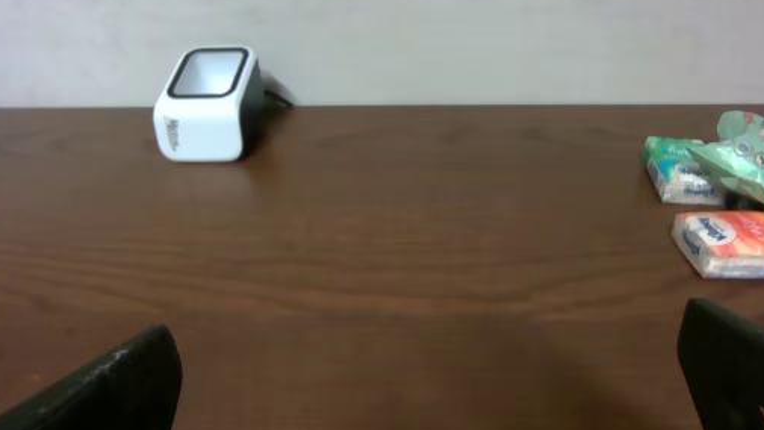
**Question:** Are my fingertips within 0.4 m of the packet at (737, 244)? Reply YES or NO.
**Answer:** YES

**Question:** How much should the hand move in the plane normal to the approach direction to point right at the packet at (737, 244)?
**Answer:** right: 0.218 m; down: 0.108 m

